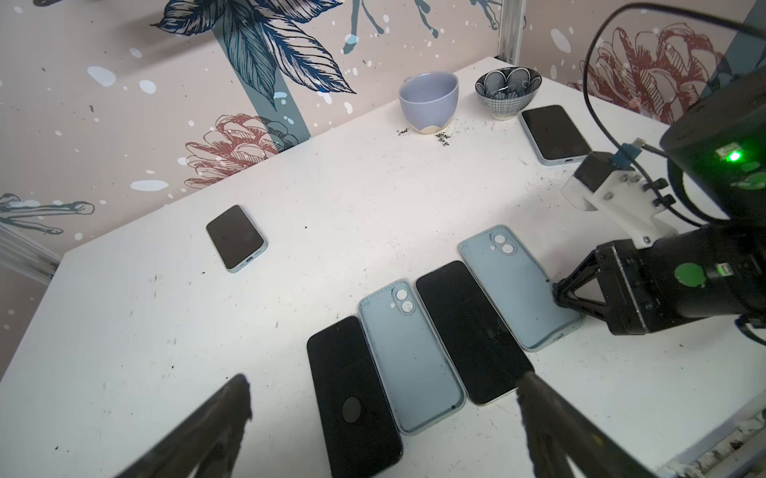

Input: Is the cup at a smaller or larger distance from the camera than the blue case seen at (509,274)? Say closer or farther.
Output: Farther.
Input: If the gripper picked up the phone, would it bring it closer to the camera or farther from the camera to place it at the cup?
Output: Farther.
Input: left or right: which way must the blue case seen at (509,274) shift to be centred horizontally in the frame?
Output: Left.
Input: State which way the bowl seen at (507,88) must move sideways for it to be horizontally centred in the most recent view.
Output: Left.
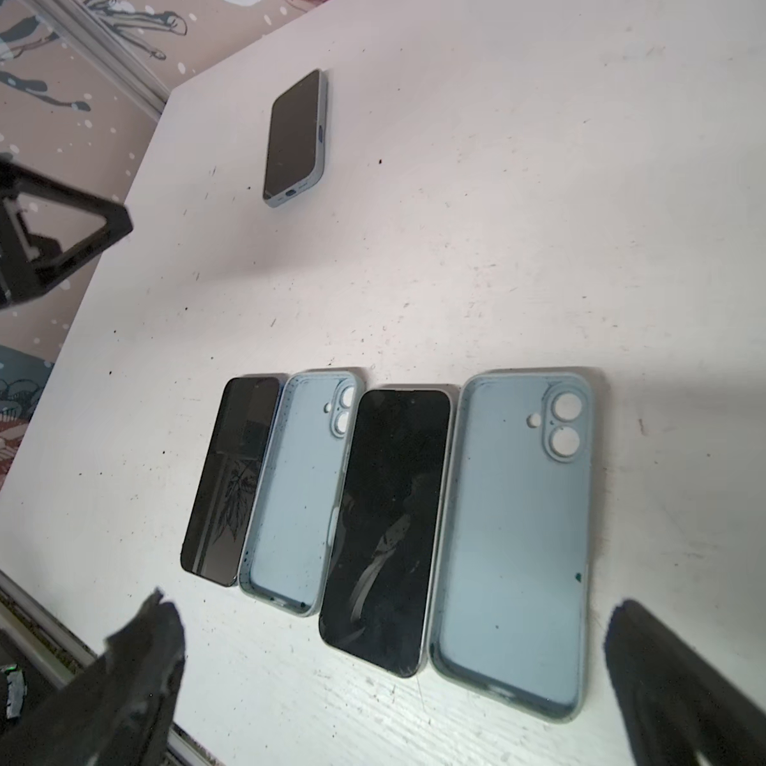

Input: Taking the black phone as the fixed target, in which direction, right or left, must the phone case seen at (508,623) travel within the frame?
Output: Left.
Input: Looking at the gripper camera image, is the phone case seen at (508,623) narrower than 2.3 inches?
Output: No.
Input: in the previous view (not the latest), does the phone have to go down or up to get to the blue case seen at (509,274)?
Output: Up.
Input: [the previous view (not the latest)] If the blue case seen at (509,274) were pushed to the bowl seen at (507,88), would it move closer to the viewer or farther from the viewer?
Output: Farther.
